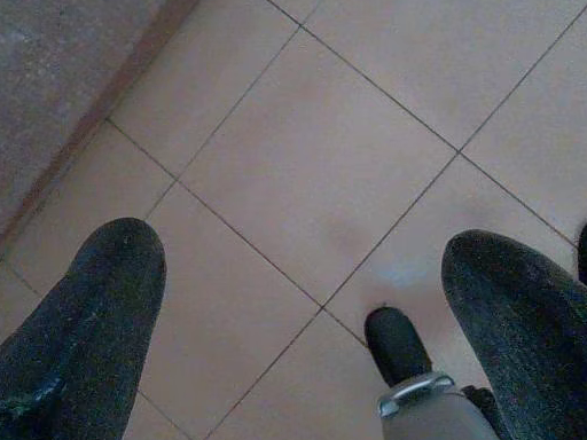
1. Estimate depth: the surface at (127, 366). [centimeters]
About 7.9 cm
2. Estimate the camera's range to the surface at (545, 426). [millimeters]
About 70 mm
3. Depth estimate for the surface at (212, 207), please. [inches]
About 27.7 in
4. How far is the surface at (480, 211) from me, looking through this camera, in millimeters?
About 645 mm
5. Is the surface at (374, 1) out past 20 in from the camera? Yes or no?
Yes
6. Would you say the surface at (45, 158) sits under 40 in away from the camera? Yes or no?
Yes
